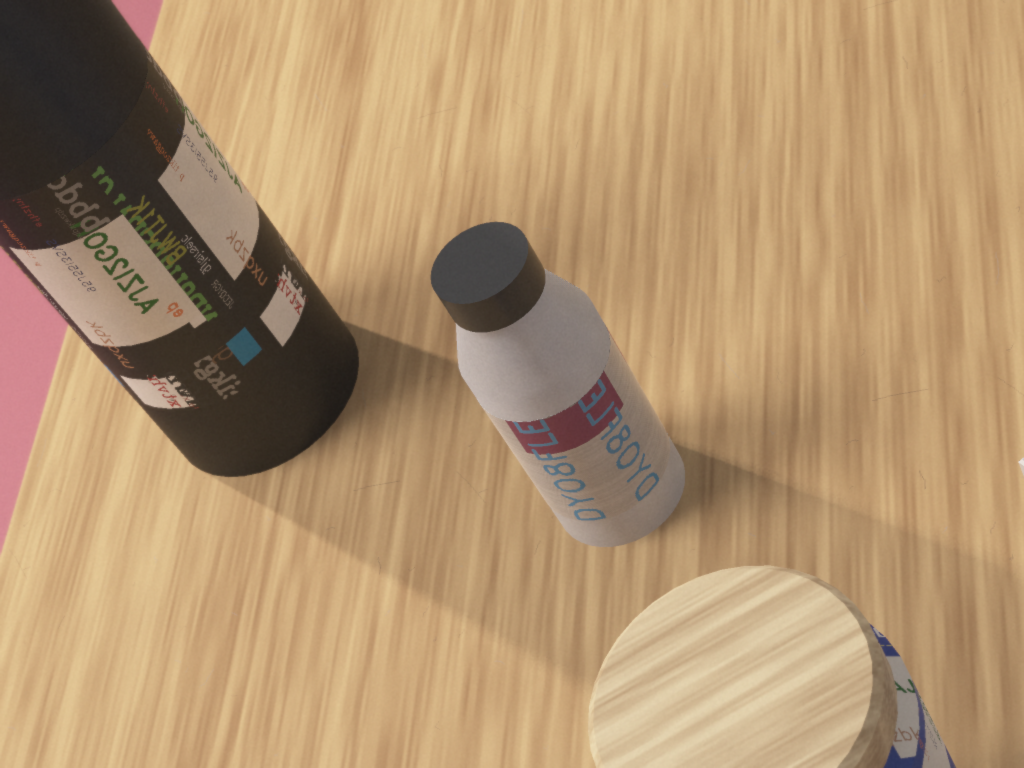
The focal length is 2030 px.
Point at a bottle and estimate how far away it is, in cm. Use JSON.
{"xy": [557, 388], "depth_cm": 58.0}
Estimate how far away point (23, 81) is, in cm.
58.9
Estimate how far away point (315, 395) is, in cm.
71.0
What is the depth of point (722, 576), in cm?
45.3
